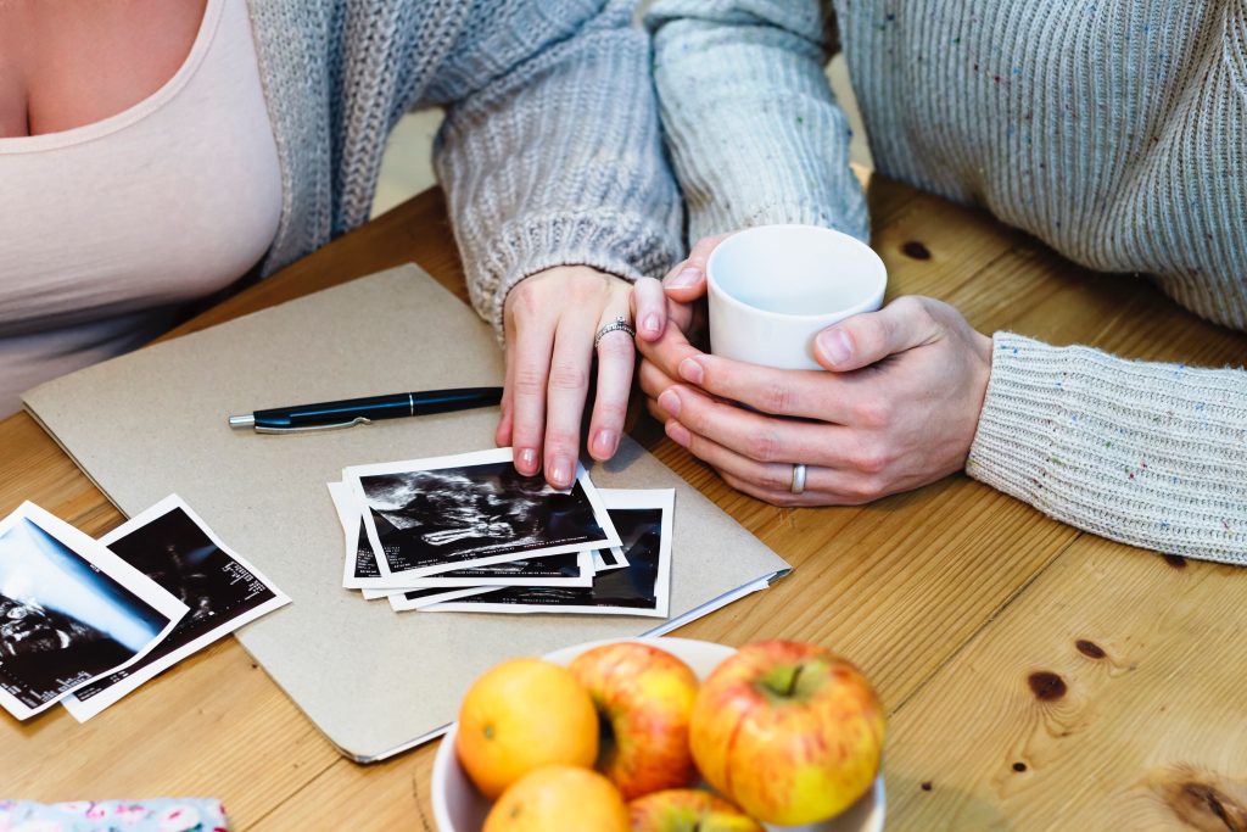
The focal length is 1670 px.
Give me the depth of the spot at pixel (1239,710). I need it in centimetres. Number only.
73.6
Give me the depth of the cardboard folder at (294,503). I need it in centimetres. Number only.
80.9
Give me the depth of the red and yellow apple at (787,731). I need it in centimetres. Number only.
57.8
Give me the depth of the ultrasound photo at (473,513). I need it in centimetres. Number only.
80.5
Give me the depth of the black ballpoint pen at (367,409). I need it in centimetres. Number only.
85.5
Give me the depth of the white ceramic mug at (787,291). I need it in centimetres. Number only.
83.2
